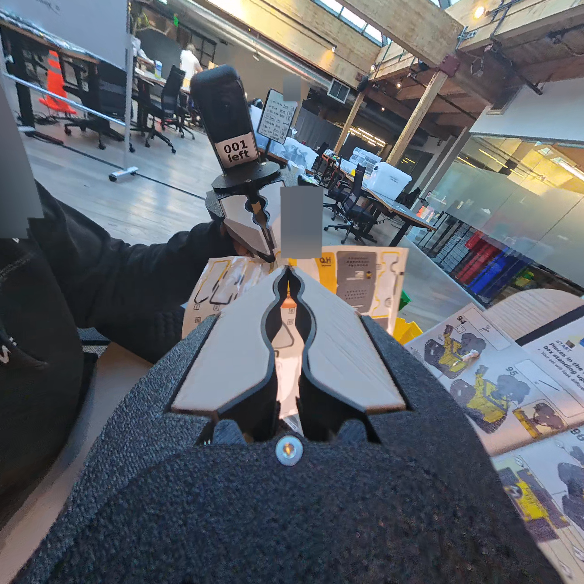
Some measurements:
<question>Where along the depth axis is point 162,86, counting from the camera (m)?</question>
<answer>3.64 m</answer>
<question>Point 84,265: less than 0.2 m from camera? Yes or no?</question>
<answer>no</answer>
<question>Is distance camera to point 105,5 smaller than 0.91 m? Yes or no?</question>
<answer>no</answer>
<question>Identify whichever of point 530,21 and point 353,336 lies farther from the camera.</question>
<answer>point 530,21</answer>
<question>the depth at point 69,80 (m)?</question>
<answer>3.23 m</answer>
<question>How far is point 182,224 from me, looking through this camera (m)?</question>
<answer>2.25 m</answer>
<question>So how far is point 530,21 from point 84,265 (m)?</question>
<answer>5.38 m</answer>
<question>Judging from the image, how far is point 353,336 from point 162,86 (m)?</question>
<answer>5.09 m</answer>
